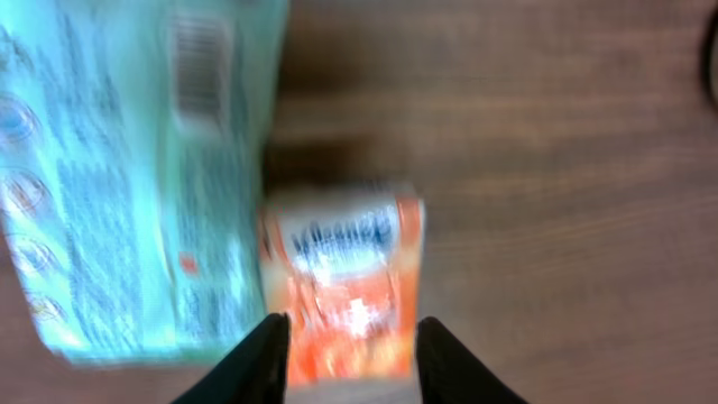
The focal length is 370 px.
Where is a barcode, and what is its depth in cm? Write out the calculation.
Location: (200, 33)
Opposite edges: (174, 73), (229, 73)
Size in the image = 229 - 174 = 55 px
True size ≈ 1.4 cm
Depth = focal length * true size / size in the image = 370 * 1.4 / 55 = 9.4 cm
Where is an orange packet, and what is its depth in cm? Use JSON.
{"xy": [342, 236], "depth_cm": 10.5}
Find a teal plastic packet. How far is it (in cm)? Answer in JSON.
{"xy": [138, 77], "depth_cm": 9.4}
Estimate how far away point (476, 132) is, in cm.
13.2
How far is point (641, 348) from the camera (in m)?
0.191
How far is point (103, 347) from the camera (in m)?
0.123
